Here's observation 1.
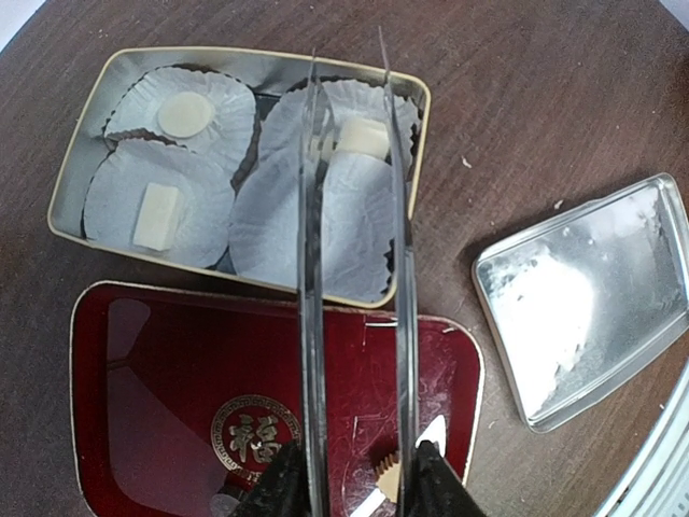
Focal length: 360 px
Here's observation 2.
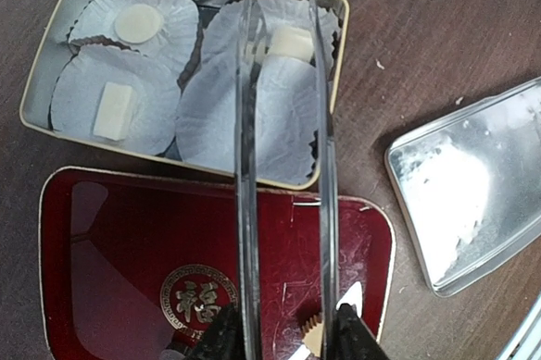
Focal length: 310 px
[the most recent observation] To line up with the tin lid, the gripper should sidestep right.
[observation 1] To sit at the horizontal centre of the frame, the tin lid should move left.
